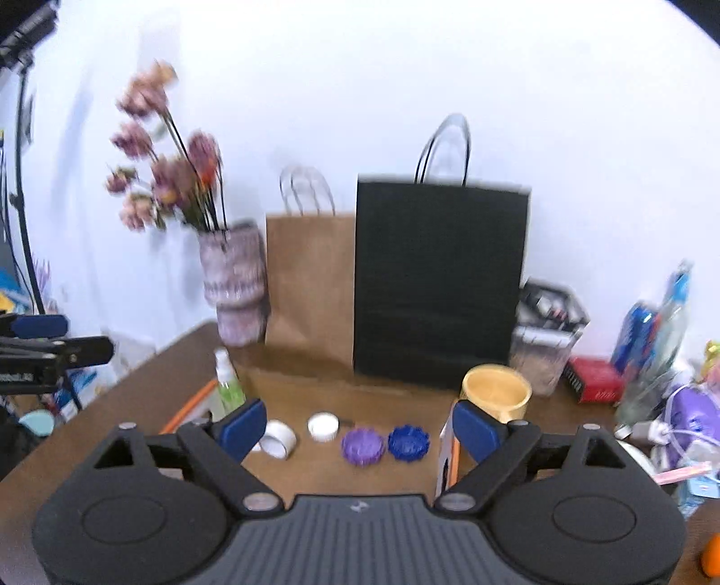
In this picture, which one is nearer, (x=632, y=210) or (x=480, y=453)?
(x=480, y=453)

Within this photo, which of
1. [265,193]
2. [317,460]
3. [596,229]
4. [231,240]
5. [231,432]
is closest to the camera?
[231,432]

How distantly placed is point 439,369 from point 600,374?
306 mm

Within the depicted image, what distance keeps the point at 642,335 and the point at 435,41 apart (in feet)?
2.039

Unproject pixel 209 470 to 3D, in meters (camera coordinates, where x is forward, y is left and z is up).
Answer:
(0.065, 0.034, -0.033)

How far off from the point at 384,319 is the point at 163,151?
2.301ft

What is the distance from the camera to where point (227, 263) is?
59.3 cm

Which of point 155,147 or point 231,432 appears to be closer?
point 231,432

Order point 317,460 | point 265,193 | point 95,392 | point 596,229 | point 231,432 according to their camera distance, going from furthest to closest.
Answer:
point 95,392 → point 265,193 → point 596,229 → point 317,460 → point 231,432

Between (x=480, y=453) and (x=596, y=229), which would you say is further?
(x=596, y=229)

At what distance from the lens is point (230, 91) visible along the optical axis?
0.554m

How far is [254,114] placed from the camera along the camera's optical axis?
0.564 metres

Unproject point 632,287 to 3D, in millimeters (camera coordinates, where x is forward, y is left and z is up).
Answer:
(462, -497, 68)

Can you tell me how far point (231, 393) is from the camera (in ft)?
1.362

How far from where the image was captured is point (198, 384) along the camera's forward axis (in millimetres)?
553

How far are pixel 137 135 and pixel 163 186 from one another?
0.361 ft

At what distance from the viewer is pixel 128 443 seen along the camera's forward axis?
70 millimetres

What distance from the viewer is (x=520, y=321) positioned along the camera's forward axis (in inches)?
18.29

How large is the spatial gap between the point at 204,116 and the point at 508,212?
0.673 meters

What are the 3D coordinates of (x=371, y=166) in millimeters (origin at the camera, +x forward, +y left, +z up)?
(546, -18, 279)

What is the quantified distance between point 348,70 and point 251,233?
14.36 inches

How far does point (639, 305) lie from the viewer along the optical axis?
0.456 m

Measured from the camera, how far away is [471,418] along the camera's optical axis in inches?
4.40
